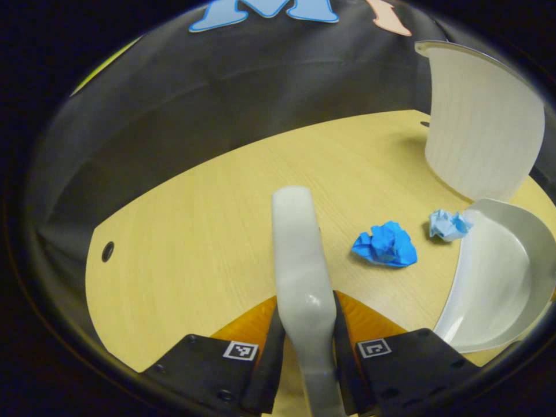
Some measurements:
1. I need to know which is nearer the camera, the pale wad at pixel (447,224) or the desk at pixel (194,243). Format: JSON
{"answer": "pale wad"}
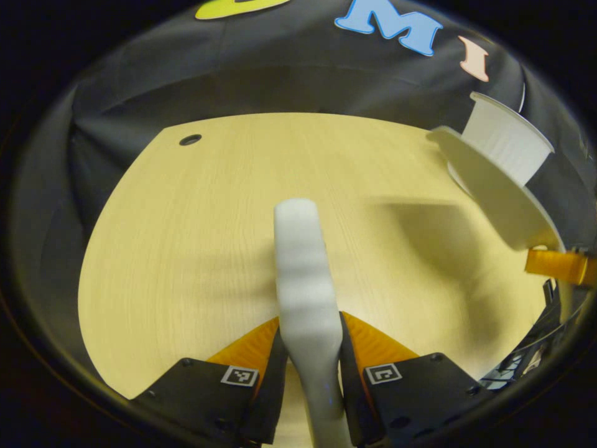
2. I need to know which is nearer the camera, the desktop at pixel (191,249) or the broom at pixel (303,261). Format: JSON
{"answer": "broom"}
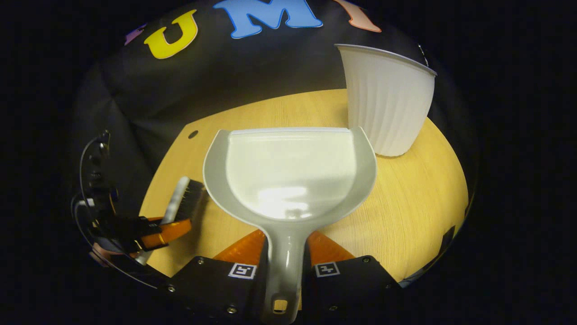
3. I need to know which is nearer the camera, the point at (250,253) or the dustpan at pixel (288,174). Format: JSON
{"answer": "point at (250,253)"}
